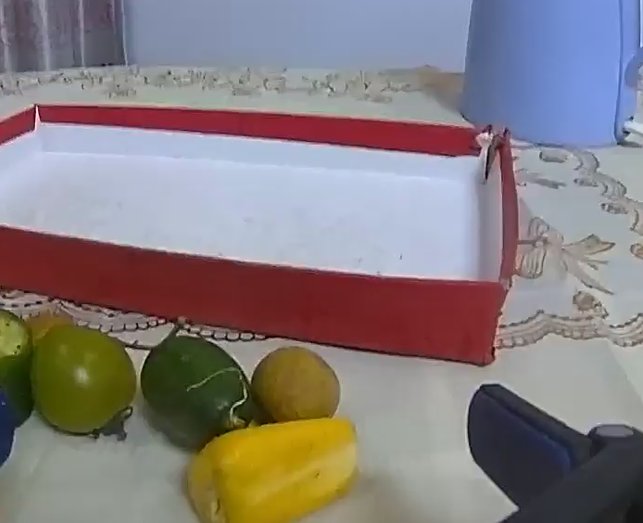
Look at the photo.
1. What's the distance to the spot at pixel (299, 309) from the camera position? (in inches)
10.1 in.
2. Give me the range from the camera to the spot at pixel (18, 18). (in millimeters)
1206 mm.
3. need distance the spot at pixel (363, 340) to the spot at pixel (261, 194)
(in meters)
0.157 m.
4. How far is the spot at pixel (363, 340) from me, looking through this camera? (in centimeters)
25.8 cm.
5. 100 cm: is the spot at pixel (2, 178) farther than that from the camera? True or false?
False.
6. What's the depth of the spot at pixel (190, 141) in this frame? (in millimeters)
435 mm.
